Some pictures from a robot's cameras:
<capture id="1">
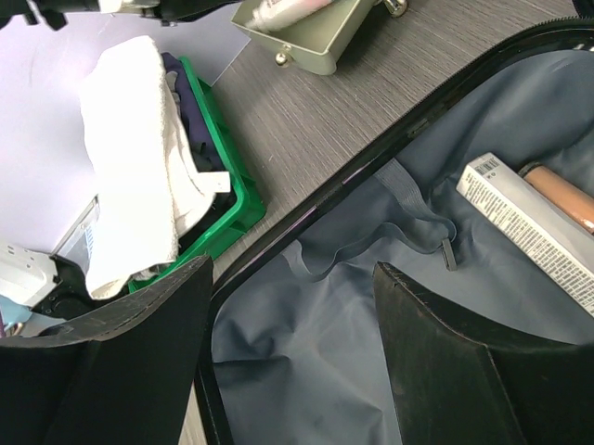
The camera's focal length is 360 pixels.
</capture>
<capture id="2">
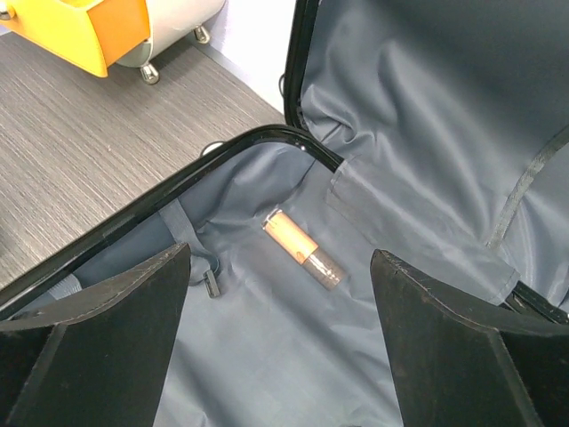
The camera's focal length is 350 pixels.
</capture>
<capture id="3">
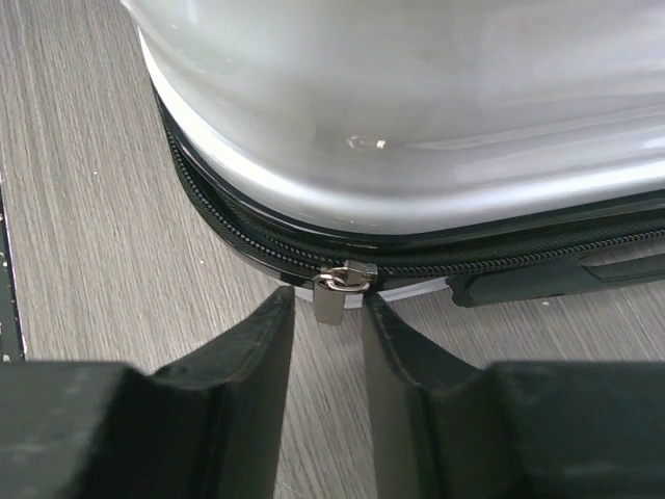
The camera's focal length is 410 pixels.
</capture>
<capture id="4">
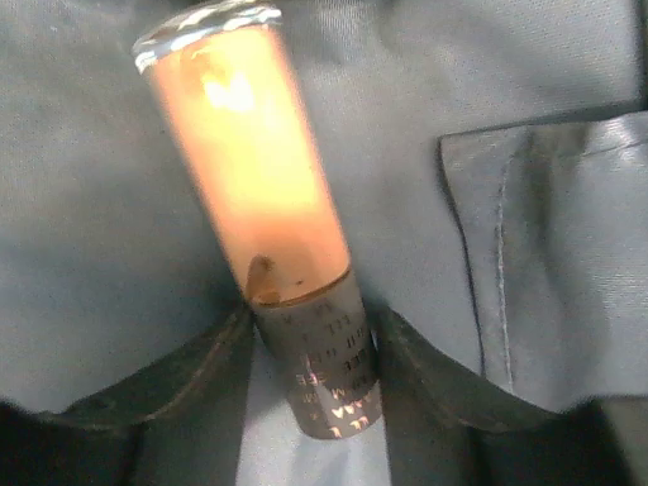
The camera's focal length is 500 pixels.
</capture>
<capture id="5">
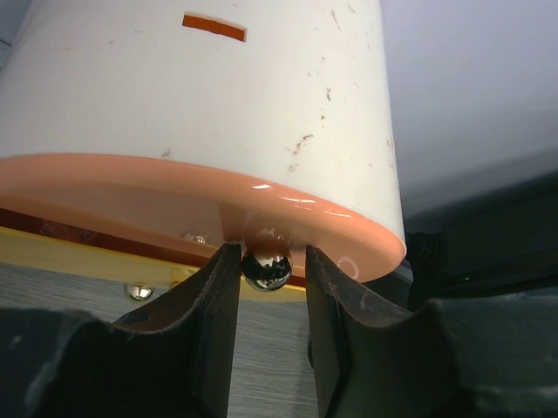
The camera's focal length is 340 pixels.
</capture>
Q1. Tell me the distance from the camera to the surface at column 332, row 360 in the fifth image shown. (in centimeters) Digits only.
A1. 7.8

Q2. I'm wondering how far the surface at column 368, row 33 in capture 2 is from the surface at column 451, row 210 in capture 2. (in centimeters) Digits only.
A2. 19.8

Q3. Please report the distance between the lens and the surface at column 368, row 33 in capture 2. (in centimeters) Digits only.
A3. 34.1

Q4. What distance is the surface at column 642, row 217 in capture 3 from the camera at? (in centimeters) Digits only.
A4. 13.2

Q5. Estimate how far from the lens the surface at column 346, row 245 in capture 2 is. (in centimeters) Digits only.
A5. 42.0

